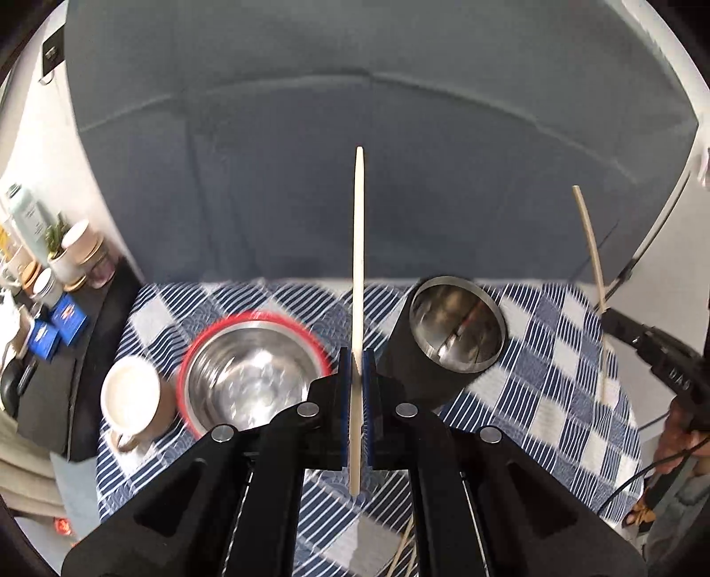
[request] what is distance of the surface at (506, 89) to the camera
Give it in centimetres. Round it.
[reply] about 22 centimeters
[request] Please report the distance between the lens and the surface at (218, 435). Give it in centimetres. Round it.
[reply] about 6 centimeters
[request] Using depth, how far is the surface at (214, 280) from the surface at (506, 89)? Give it in centimetres. Round it.
[reply] about 50 centimeters
[request] Give me the depth of the surface at (243, 458). Give it in centimetres. Round it.
[reply] about 6 centimeters
[request] For the log: distance between the surface at (573, 207) and the surface at (579, 267)? Give it in centimetres. Round it.
[reply] about 22 centimeters
[request] farther from camera: the surface at (579, 267) or the surface at (573, 207)?
[reply] the surface at (579, 267)
